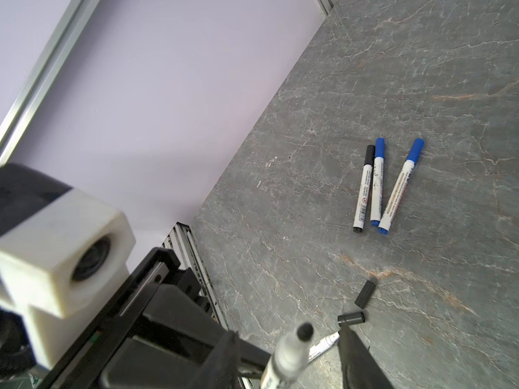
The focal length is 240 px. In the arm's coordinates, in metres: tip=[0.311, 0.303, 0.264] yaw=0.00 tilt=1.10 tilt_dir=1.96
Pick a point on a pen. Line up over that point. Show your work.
Pen: at (401, 185)
Going straight down, the gripper lands at: (420, 344)
Gap right in the image: about 0.023 m, after correcting for the viewing angle (in raw pixels, the point is left of the landing spot)
Gap up in the image: about 0.184 m
Image right, in the arm's axes = (cos(yaw), sin(yaw)) = (cos(0.00), sin(0.00)) = (1.000, 0.000)
Image up, in the arm's axes = (-sin(yaw), cos(yaw)) = (0.000, 1.000)
Move = gap right * image right + gap up * image up = 0.023 * (1.000, 0.000) + 0.184 * (0.000, 1.000) = (0.023, 0.184) m
Target = tip + move = (0.311, 0.303) + (0.023, 0.184) = (0.334, 0.487) m
Distance to move = sqrt(0.023^2 + 0.184^2) = 0.185 m
Lined up before moving (within 0.02 m)? 0.185 >= 0.02, so no
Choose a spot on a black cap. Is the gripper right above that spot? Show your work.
Black cap: at (369, 148)
Going straight down, the gripper lands at: (420, 344)
Gap right in the image: about -0.008 m
Gap up in the image: about 0.264 m
Image right, in the arm's axes = (cos(yaw), sin(yaw)) = (cos(0.00), sin(0.00)) = (1.000, 0.000)
Image up, in the arm's axes = (-sin(yaw), cos(yaw)) = (0.000, 1.000)
Move = gap right * image right + gap up * image up = -0.008 * (1.000, 0.000) + 0.264 * (0.000, 1.000) = (-0.008, 0.264) m
Target = tip + move = (0.311, 0.303) + (-0.008, 0.264) = (0.303, 0.567) m
Distance to move = sqrt((-0.008)^2 + 0.264^2) = 0.264 m
Lined up (within 0.02 m)? 0.264 >= 0.02, so no
